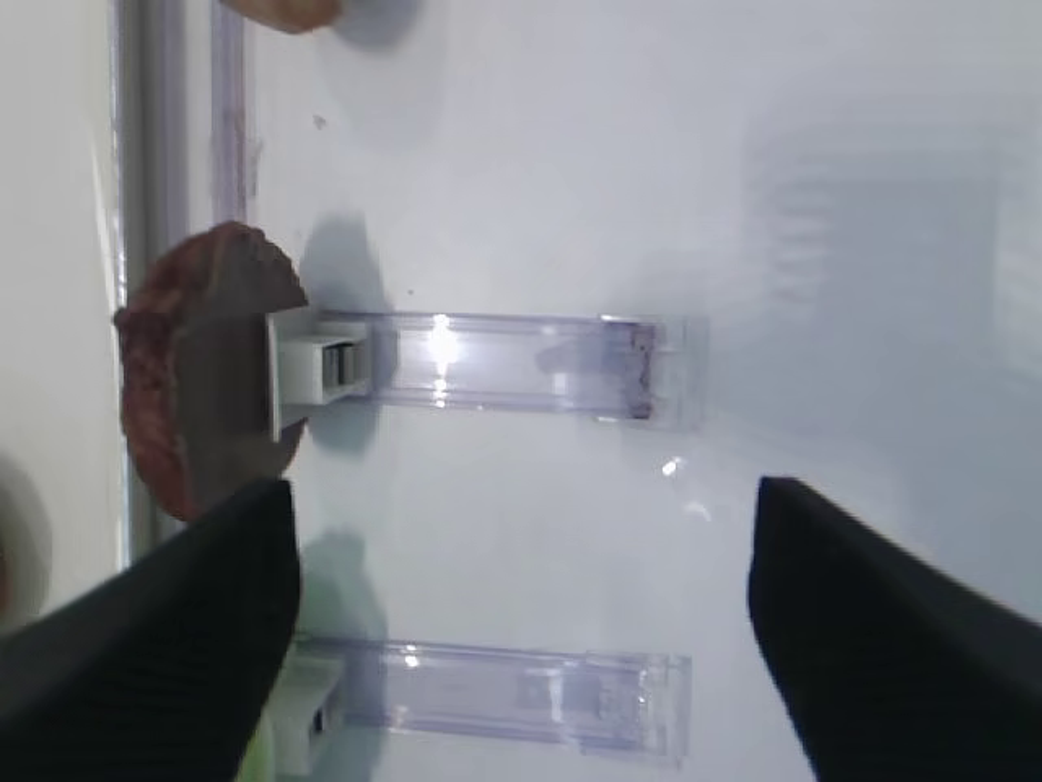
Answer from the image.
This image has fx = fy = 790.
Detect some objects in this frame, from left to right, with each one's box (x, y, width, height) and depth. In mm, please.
- brown rounded object: [114, 223, 194, 298]; 210 mm
- white plastic bracket: [265, 306, 106, 136]; 251 mm
- white plastic bracket: [267, 653, 77, 124]; 274 mm
- clear plastic rail: [296, 635, 396, 131]; 295 mm
- clear plastic rail: [321, 311, 373, 116]; 278 mm

